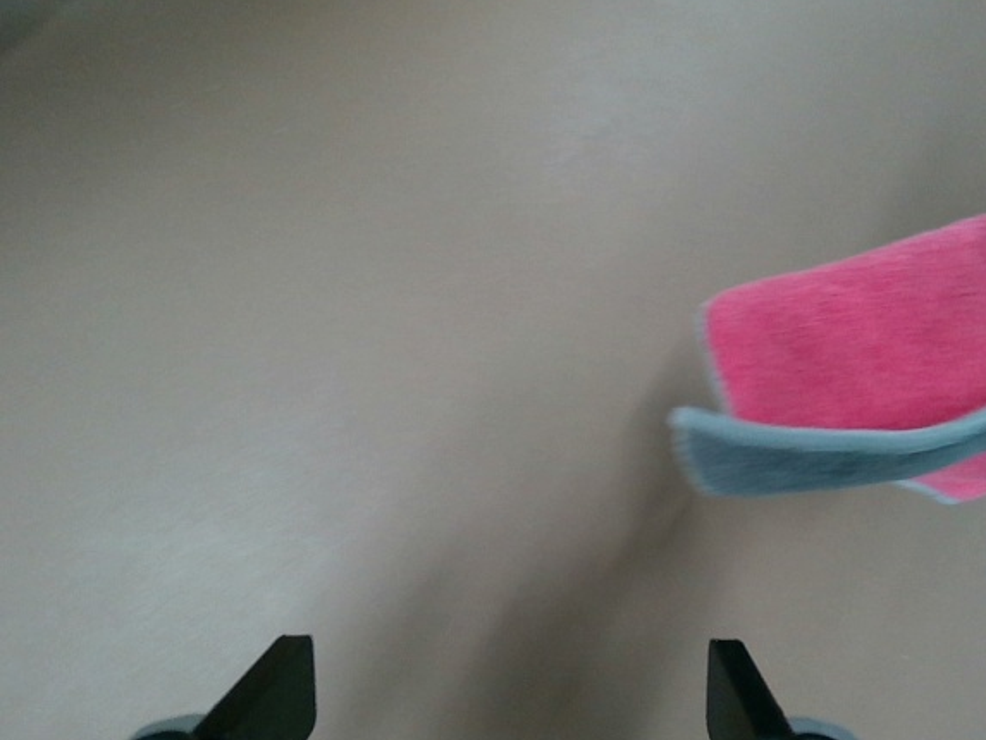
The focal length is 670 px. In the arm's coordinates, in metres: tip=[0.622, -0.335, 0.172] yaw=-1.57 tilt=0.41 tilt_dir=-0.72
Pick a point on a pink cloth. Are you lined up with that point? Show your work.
Pink cloth: at (961, 317)
Where the gripper would land: (438, 603)
Error right in the image ≈ 0.105 m
Error up in the image ≈ 0.081 m
Image right, in the arm's axes = (cos(yaw), sin(yaw)) = (cos(-1.57), sin(-1.57)) = (0.001, -1.000)
Image up, in the arm's axes = (-sin(yaw), cos(yaw)) = (1.000, 0.001)
Move = error right × image right + error up × image up = 0.105 × (0.001, -1.000) + 0.081 × (1.000, 0.001) = (0.081, -0.105) m
New position = tip + move = (0.622, -0.335) + (0.081, -0.105) = (0.703, -0.440) m
Length of the move = √(0.081² + (-0.105)²) = 0.133 m
Lined up (within 0.02 m)? 0.133 ≥ 0.02, so no
